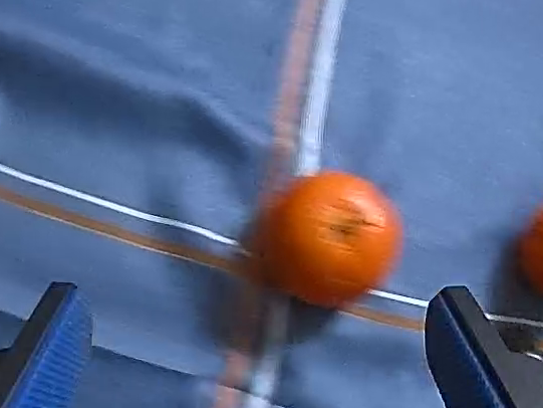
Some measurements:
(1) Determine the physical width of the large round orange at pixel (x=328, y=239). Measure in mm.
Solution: 39 millimetres.
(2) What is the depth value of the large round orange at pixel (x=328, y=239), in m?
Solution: 0.166 metres.
